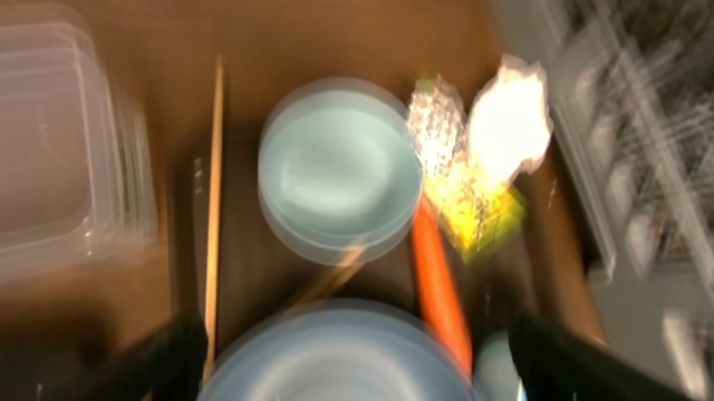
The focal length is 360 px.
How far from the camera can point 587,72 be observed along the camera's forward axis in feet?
0.92

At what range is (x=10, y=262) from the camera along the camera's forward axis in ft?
0.86

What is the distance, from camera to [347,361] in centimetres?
27.2

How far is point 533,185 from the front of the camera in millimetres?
331

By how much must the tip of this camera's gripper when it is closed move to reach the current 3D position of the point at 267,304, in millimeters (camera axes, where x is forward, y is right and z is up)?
(180, -69, -45)

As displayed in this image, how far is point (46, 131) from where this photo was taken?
28.5cm

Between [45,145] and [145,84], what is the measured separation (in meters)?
0.09

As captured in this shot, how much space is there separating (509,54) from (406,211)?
212mm

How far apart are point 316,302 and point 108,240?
0.541 ft

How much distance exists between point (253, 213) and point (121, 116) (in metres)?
0.14

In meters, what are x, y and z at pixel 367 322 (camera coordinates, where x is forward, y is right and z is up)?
(0.280, 0.006, -0.094)

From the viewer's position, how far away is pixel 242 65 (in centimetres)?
32.2

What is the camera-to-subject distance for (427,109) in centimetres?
28.9

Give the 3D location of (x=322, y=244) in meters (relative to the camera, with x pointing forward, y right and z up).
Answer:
(0.254, -0.026, -0.030)

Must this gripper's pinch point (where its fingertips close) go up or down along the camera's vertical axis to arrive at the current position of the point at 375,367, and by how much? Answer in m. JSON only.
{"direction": "down", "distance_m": 0.092}

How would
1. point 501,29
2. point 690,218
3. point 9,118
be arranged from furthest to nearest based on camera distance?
point 501,29
point 9,118
point 690,218

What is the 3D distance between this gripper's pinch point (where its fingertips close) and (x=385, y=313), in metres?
0.20

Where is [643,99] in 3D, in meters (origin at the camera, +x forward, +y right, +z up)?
(0.247, 0.195, 0.070)

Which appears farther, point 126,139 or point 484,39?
point 484,39

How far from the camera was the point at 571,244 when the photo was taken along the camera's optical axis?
1.058 feet

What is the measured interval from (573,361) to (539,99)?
0.29 m

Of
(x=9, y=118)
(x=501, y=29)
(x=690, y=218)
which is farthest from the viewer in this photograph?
(x=501, y=29)

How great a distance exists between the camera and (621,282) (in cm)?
28.4

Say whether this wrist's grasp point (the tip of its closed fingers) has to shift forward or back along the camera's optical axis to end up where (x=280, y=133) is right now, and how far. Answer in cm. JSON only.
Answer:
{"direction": "forward", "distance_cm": 16.9}

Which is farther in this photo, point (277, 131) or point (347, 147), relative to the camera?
point (347, 147)

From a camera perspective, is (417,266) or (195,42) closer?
(417,266)

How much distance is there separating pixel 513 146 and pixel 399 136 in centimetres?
10.3
